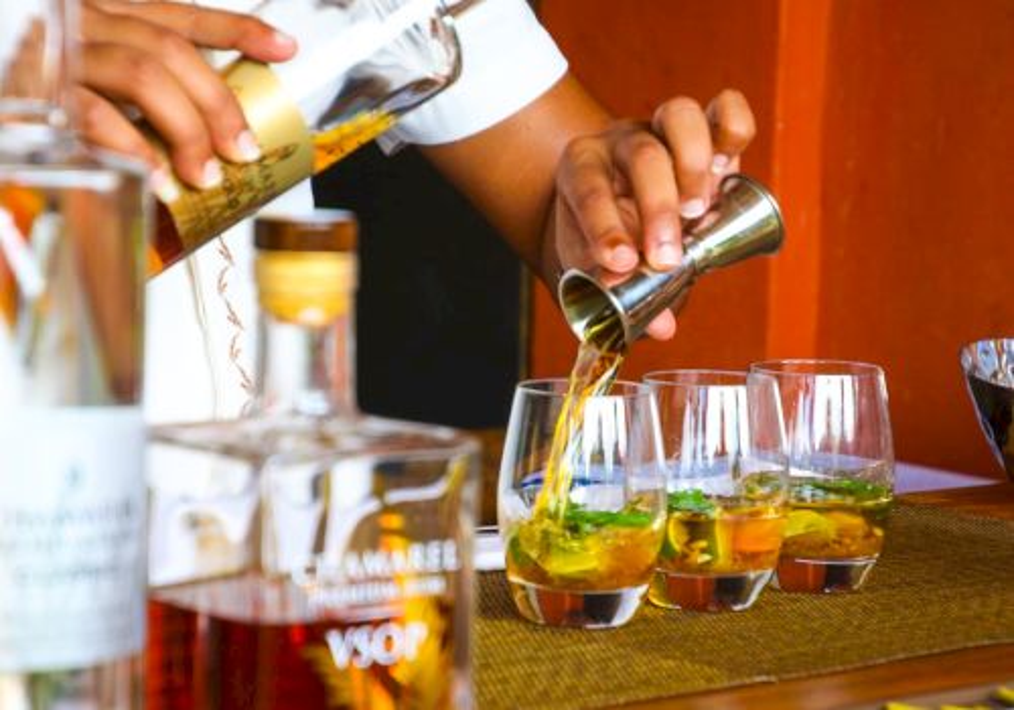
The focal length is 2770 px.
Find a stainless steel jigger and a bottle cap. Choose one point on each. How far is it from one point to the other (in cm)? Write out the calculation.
Stainless steel jigger: at (664, 291), depth ≈ 119.1 cm
Bottle cap: at (307, 266), depth ≈ 82.9 cm
Gap across the image ≈ 12.7 cm
Depth gap = 119.1 − 82.9 = 36.2 cm
Distance = √(gap across the image² + depth gap²) = √(12.7² + 36.2²) = 38.4 cm
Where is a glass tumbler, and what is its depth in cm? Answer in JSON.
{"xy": [581, 504], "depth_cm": 112.7}
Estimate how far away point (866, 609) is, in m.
1.182
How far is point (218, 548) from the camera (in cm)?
85.3
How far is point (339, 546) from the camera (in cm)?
84.8
